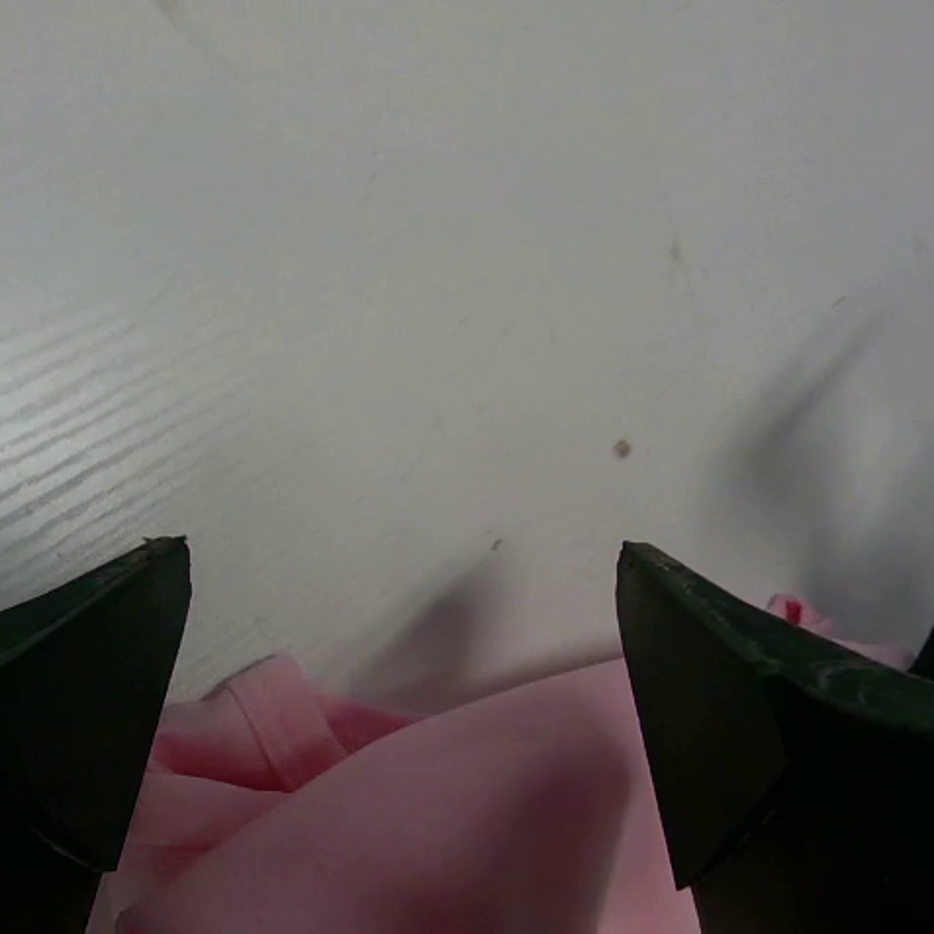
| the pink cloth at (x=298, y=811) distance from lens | 14.6 cm |
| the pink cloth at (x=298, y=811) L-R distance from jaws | 1.9 cm left |
